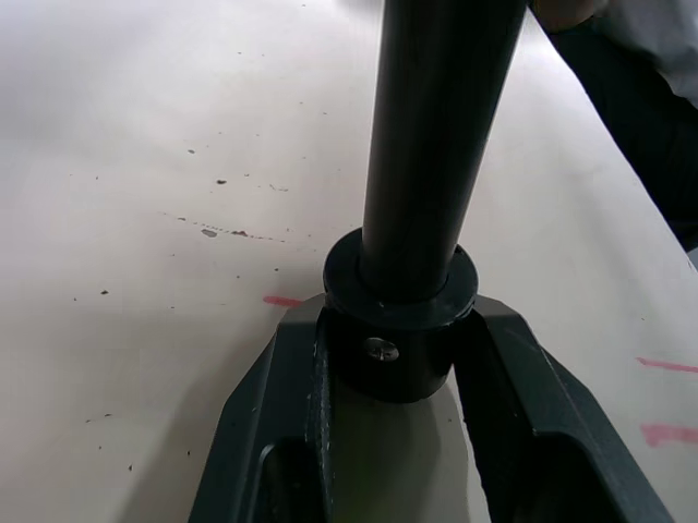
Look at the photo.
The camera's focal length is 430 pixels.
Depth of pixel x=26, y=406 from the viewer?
Maybe 85mm.
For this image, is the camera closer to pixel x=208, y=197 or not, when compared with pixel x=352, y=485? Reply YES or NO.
NO
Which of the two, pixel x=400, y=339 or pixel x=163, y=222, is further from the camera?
Pixel x=163, y=222 is the farther one.
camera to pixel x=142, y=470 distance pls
Depth: 81mm.
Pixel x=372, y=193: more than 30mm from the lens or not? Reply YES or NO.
YES
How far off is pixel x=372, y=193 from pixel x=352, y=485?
They're about 57mm apart.
